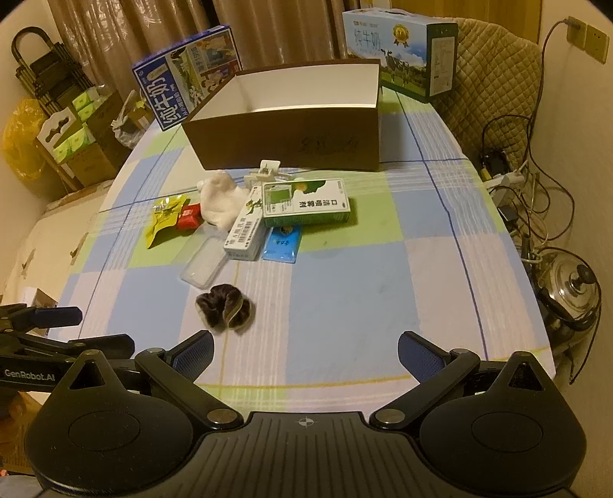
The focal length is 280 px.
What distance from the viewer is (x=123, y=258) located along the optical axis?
44.5cm

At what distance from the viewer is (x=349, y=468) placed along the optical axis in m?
0.042

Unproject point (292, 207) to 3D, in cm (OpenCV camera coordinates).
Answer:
(-1.7, -7.7, 36.9)

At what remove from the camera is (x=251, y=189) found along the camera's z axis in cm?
46.0

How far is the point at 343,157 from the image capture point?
0.438 meters

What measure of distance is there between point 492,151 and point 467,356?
3.289ft

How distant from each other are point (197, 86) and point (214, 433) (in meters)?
0.838

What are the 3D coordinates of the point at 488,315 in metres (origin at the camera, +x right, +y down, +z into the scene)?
(0.214, 0.059, 0.283)

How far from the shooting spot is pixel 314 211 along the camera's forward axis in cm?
36.7

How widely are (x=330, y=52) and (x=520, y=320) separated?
5.243 ft

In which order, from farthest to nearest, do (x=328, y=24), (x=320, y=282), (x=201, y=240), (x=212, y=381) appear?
(x=328, y=24) > (x=201, y=240) > (x=320, y=282) > (x=212, y=381)

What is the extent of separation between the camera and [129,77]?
1319mm

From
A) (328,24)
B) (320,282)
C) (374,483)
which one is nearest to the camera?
(374,483)

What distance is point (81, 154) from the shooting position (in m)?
1.007

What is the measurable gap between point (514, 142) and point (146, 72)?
1.148m

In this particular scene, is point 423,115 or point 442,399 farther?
point 423,115

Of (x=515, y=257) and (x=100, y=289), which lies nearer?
(x=515, y=257)

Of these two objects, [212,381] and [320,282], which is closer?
[212,381]

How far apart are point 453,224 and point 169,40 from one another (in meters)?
1.837

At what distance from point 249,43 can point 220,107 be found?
119.4 cm

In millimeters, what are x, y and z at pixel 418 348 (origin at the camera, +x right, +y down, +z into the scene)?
(45, 33, 106)

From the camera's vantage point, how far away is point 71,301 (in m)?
0.411

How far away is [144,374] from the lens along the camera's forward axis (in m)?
0.074
